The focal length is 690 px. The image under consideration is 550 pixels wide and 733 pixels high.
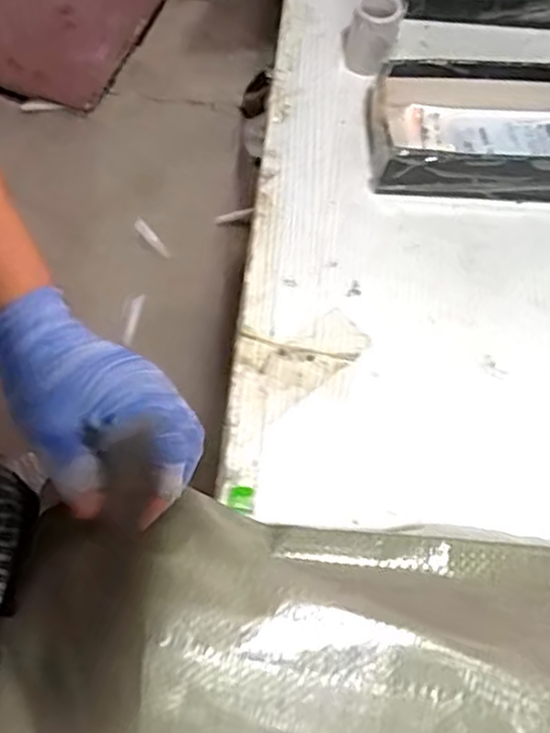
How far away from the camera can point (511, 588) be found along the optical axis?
39.8cm

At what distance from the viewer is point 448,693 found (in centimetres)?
35.9

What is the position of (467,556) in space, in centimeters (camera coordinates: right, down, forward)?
(10.6, 10.5, 40.9)

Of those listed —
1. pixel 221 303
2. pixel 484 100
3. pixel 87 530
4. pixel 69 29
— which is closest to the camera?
pixel 87 530

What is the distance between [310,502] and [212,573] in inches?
4.98

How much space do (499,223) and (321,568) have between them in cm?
34.2

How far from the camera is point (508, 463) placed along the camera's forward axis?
51.4cm

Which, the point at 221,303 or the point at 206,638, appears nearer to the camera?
the point at 206,638

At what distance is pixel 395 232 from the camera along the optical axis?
574mm

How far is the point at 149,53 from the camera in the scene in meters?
1.720

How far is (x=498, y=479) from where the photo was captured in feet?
1.667

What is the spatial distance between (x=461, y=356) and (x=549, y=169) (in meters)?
0.165

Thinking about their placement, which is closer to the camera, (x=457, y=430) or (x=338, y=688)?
(x=338, y=688)

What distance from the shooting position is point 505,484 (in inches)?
19.97

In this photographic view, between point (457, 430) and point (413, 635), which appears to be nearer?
point (413, 635)

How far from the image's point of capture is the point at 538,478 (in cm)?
51.0

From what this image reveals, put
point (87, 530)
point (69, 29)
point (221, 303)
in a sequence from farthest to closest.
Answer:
point (69, 29) → point (221, 303) → point (87, 530)

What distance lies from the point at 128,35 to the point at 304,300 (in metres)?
1.588

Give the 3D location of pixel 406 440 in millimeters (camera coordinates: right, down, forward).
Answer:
(92, 52, 513)

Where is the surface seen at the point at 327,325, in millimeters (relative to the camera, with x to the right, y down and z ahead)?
(40, -32, 536)

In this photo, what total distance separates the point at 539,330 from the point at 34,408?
0.384 m

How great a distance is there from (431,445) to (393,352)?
0.073 metres

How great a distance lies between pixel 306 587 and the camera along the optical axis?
1.226 feet
